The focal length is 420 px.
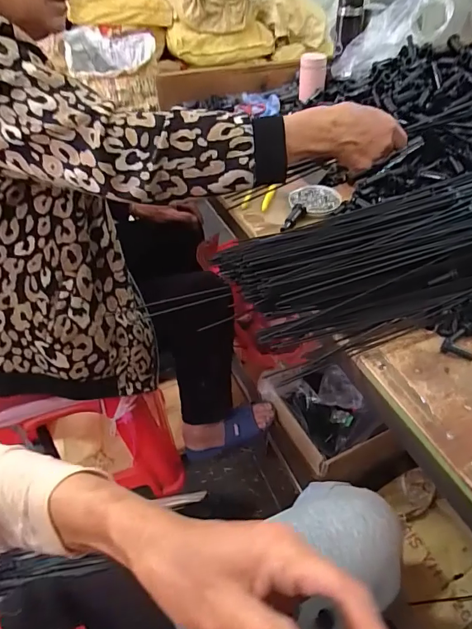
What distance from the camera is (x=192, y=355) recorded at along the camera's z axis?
931 mm

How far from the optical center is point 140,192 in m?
0.525

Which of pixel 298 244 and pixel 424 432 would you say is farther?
pixel 298 244

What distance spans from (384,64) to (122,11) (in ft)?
4.535

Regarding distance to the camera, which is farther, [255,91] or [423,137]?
[255,91]

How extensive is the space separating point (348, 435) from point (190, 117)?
78.4 cm

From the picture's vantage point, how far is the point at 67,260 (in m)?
0.673

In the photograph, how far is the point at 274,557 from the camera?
7.63 inches

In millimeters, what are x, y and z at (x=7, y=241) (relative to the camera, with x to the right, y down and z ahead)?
(-325, -102, 647)

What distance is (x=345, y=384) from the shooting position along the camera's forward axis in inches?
43.90

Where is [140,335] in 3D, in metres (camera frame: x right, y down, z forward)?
(-0.167, 0.040, 0.764)

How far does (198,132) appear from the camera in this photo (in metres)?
0.510

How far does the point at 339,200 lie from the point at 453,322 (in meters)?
0.332

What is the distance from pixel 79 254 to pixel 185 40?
1.642m

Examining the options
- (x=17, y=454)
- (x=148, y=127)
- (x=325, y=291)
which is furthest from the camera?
(x=325, y=291)

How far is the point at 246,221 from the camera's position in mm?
735

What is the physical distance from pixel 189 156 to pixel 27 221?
0.927 feet

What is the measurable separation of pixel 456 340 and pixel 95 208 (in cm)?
54.7

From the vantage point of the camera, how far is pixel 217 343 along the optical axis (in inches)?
36.01

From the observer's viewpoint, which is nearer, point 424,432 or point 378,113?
point 424,432

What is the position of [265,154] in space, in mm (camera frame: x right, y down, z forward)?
(40, -200, 548)

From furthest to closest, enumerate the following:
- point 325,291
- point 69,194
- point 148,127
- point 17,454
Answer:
point 325,291 > point 69,194 > point 148,127 > point 17,454

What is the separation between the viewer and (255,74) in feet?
3.704
